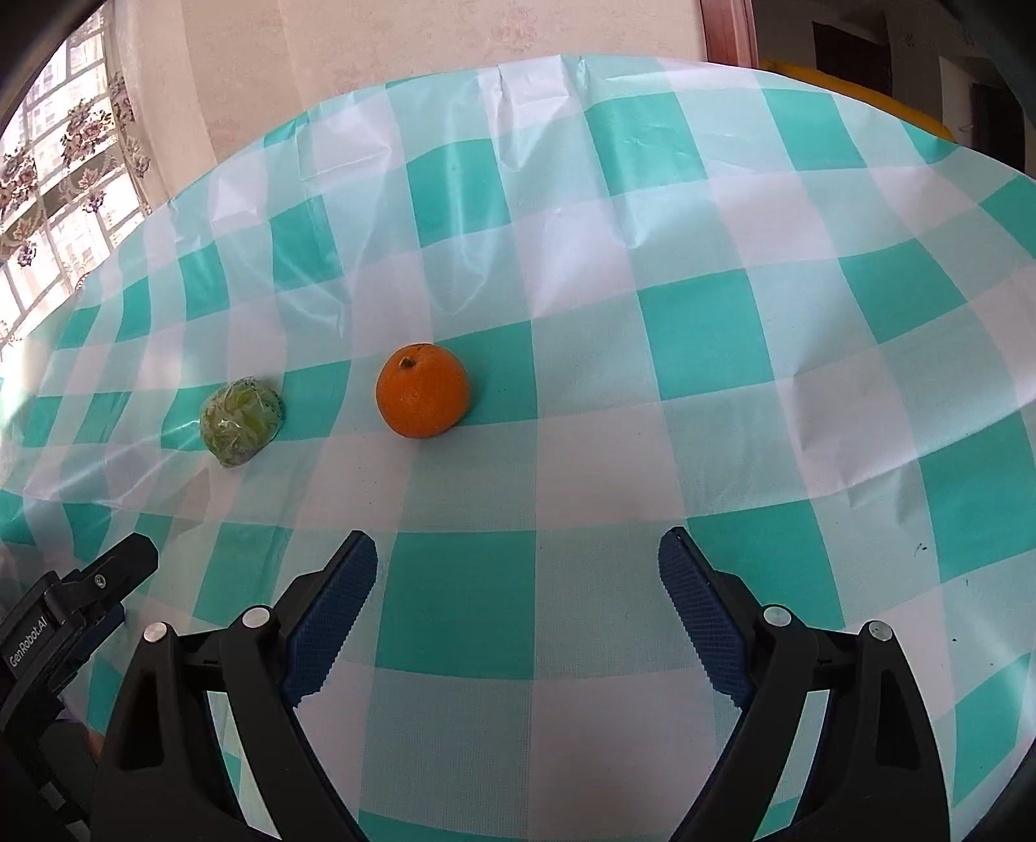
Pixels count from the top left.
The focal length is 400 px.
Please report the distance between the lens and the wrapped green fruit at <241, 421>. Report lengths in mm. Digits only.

189

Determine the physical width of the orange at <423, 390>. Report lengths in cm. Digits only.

4.4

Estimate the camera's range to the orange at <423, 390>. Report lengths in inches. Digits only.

6.6

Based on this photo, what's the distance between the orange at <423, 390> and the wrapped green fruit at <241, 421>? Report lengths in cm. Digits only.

12.1

